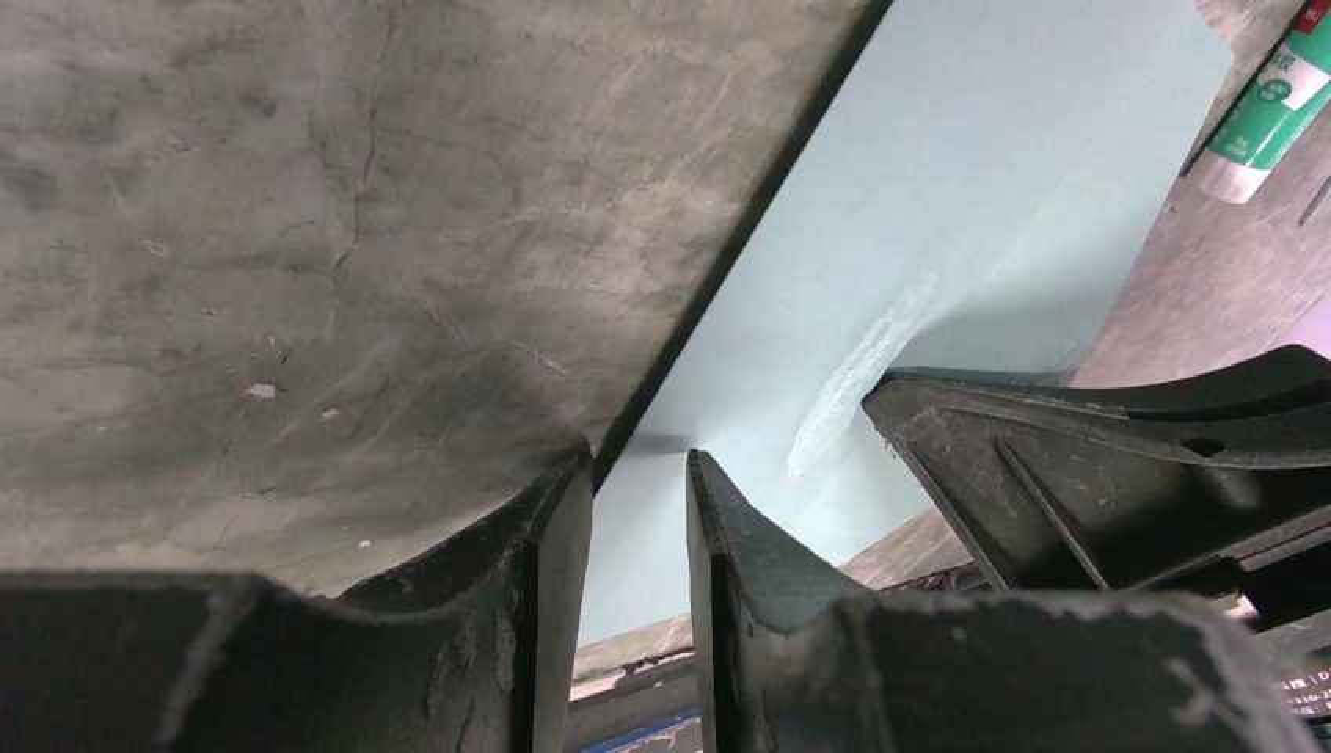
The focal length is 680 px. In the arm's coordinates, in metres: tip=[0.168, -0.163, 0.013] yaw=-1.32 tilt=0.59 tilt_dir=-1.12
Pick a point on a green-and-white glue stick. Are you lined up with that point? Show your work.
Green-and-white glue stick: pixel (1275, 102)
Where the gripper would land: (624, 444)
Error right in the image: about 0.223 m
Error up in the image: about 0.035 m
Image right, in the arm's axes = (cos(yaw), sin(yaw)) = (cos(-1.32), sin(-1.32)) = (0.248, -0.969)
Image up, in the arm's axes = (-sin(yaw), cos(yaw)) = (0.969, 0.248)
Move = error right * image right + error up * image up = 0.223 * (0.248, -0.969) + 0.035 * (0.969, 0.248) = (0.089, -0.207) m
Goal = tip + move = (0.168, -0.163) + (0.089, -0.207) = (0.257, -0.370) m
Length of the move = sqrt(0.089^2 + (-0.207)^2) = 0.225 m
Lined up (within 0.02 m)? 0.225 >= 0.02, so no
